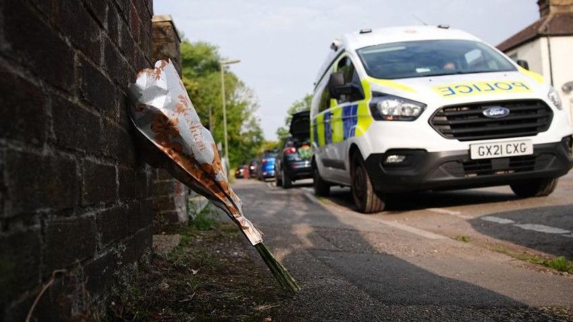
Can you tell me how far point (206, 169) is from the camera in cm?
225

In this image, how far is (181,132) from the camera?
2164mm

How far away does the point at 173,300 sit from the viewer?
2.01 m

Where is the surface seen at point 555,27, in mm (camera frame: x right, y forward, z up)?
(16898, 31031, 8385)

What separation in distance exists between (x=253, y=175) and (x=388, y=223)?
1302 inches

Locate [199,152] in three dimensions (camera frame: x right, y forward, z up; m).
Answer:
(-0.39, 2.22, 0.04)

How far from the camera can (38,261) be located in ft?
3.81

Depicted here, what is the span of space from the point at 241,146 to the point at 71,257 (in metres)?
49.3

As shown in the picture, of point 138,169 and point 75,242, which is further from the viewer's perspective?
point 138,169

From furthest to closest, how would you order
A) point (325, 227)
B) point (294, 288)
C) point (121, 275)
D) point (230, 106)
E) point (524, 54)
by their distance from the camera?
point (230, 106), point (524, 54), point (325, 227), point (294, 288), point (121, 275)

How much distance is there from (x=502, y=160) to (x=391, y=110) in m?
1.36

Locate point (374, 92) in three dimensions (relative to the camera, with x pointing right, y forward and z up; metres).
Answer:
(1.04, 5.84, 0.80)

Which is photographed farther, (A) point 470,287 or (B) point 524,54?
(B) point 524,54

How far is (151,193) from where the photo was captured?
285 cm

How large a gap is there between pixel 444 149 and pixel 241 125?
4202 cm

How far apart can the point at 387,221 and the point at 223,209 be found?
3665 millimetres

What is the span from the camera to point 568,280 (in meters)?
2.88

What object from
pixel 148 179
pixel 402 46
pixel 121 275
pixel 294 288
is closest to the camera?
pixel 121 275

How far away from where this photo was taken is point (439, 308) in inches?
85.4

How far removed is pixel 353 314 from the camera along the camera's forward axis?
6.75 feet

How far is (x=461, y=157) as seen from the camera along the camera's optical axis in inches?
215

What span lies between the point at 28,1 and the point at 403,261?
2.83 m
